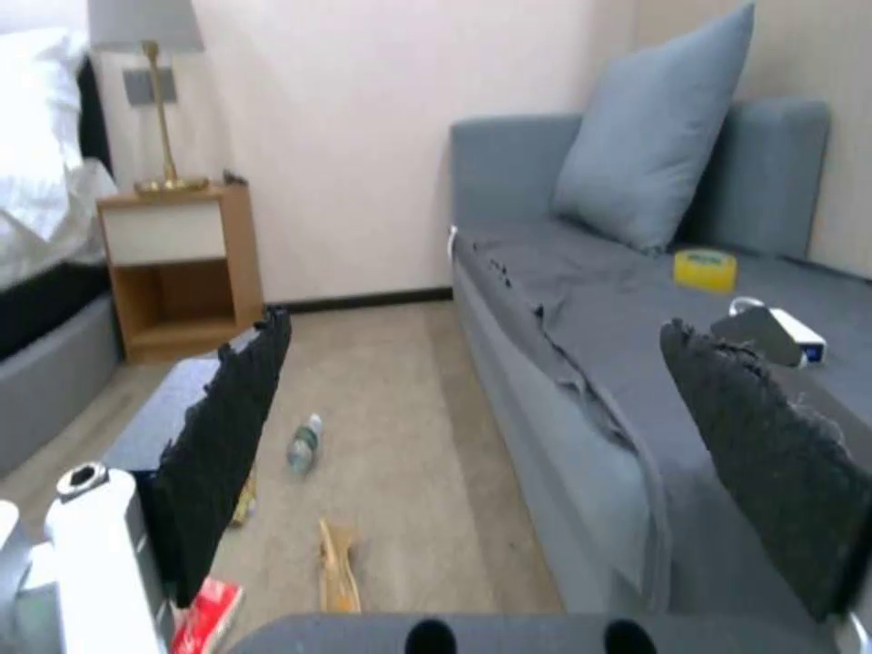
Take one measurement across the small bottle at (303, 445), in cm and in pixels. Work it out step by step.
True size ≈ 15.1 cm
Edges: (294, 470), (316, 415)
Apparent size = √((316 - 294)² + (470 - 415)²) = 59 px
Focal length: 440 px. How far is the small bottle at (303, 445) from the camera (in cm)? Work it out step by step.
Distance = focal length × true size / apparent size = 440 × 15.1 / 59 = 112.6 cm
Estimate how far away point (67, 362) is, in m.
1.248
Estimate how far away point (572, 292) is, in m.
0.914
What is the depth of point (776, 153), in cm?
103.9
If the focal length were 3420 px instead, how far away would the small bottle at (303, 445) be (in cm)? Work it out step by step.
Distance = focal length × true size / apparent size = 3420 × 15.1 / 59 = 875.3 cm
